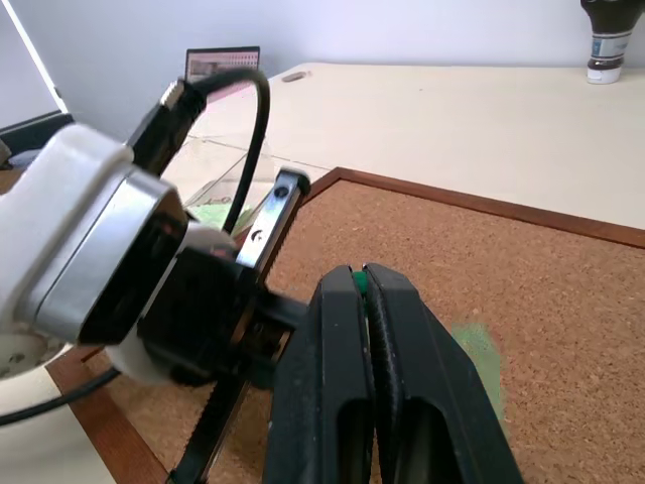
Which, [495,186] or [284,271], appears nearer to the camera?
[284,271]

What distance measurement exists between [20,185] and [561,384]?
0.211m

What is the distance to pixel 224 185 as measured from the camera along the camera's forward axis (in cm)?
45.0

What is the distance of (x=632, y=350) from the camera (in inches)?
7.21

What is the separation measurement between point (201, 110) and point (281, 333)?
8.0cm

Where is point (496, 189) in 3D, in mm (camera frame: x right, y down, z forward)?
(152, -45, 336)

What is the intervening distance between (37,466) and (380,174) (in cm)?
33.9

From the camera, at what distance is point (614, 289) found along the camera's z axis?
0.213m

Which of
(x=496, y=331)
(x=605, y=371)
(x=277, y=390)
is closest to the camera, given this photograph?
(x=277, y=390)

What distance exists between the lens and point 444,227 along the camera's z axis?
0.288 meters

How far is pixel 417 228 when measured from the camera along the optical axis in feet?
0.966

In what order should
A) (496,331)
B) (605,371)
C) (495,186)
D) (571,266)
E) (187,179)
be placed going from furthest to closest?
1. (187,179)
2. (495,186)
3. (571,266)
4. (496,331)
5. (605,371)

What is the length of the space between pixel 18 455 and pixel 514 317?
0.901 ft

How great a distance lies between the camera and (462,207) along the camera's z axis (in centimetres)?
30.5

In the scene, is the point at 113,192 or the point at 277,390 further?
the point at 113,192

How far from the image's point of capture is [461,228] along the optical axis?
284mm

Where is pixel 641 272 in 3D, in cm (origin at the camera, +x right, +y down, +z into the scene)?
(18.1, 1.8, 22.0)

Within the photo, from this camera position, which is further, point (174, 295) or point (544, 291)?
point (544, 291)

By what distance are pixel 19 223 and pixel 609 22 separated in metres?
0.582

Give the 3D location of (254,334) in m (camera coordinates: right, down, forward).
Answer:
(-0.023, 0.033, 0.141)

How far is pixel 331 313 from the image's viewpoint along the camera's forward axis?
0.240ft

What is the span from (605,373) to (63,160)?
0.220 m

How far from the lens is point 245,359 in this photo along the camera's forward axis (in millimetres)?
137
